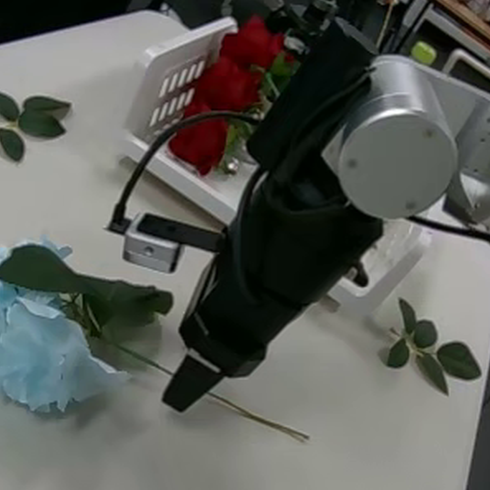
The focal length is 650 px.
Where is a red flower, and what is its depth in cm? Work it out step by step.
Location: (256, 45)
Edge pixels: (236, 33), (273, 60)
Apparent size = sqrt((273 - 236)^2 + (60 - 33)^2) = 46 px
Real size ≈ 5.5 cm
Depth = focal length * real size / apparent size = 650 * 5.5 / 46 = 77.7 cm
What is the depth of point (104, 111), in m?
0.807
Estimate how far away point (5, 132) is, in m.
0.676
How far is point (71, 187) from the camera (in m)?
0.677
